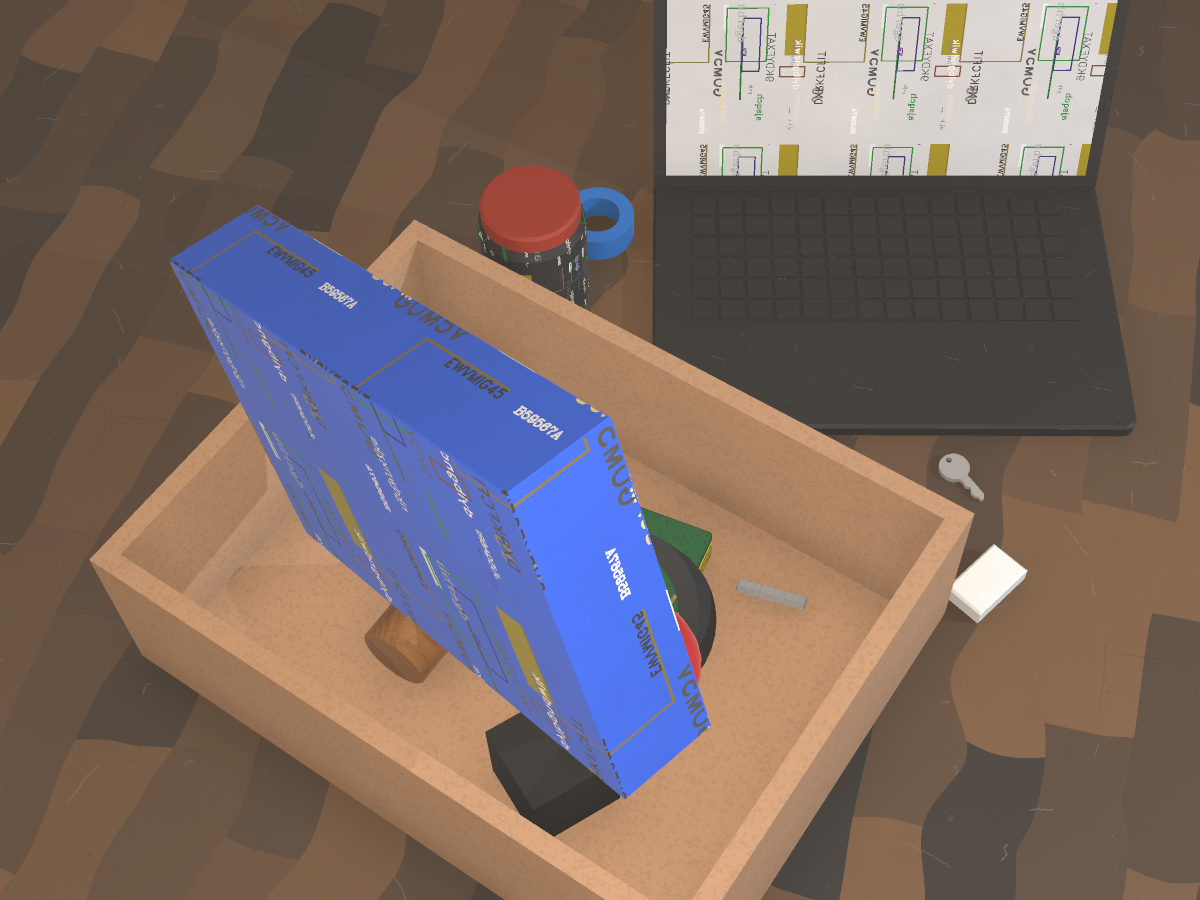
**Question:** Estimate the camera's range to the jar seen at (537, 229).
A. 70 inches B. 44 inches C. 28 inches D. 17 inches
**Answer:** B.

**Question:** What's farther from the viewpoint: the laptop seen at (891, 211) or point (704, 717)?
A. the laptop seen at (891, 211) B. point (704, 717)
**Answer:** A.

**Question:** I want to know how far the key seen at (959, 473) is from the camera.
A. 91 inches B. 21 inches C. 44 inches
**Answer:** C.

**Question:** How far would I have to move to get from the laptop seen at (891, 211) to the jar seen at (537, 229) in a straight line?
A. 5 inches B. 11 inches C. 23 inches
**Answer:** B.

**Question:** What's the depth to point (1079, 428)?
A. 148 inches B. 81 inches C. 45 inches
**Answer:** C.

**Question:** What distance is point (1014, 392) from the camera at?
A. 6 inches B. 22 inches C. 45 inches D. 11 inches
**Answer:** C.

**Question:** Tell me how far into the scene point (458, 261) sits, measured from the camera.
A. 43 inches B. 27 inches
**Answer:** A.

